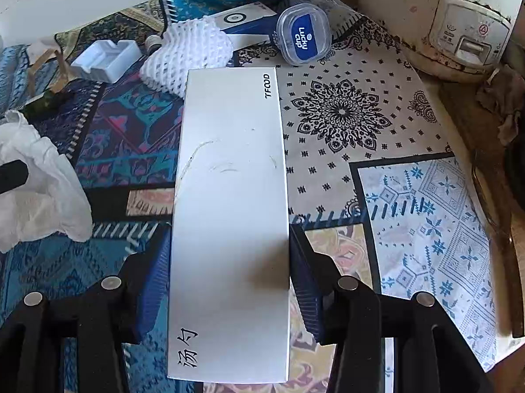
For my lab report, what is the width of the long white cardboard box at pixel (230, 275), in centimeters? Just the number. 5.0
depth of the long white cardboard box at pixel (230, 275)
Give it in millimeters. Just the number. 105
